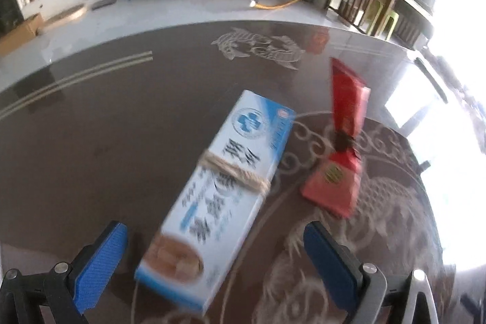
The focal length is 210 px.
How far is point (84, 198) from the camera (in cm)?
13.2
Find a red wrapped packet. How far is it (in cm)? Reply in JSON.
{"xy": [344, 145], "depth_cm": 13.1}
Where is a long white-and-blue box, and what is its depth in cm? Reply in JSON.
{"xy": [216, 196], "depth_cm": 11.4}
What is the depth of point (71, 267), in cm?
6.3
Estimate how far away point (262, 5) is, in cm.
143.8
